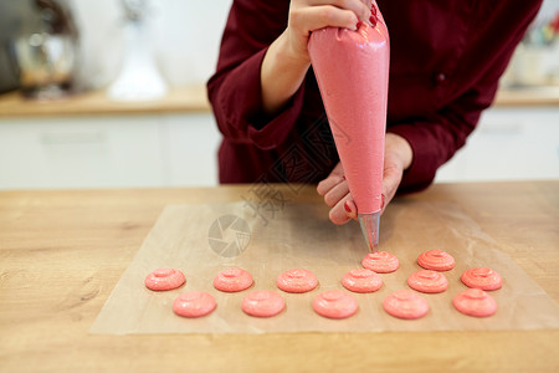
**Question:** From end to end, how long is the pink macaron shell at [405, 305]?
**Answer:** 3.9 centimetres

**Question:** distance the metal piping tip at [370, 229] and the pink macaron shell at [405, 305]
**Answer:** 10.8 centimetres

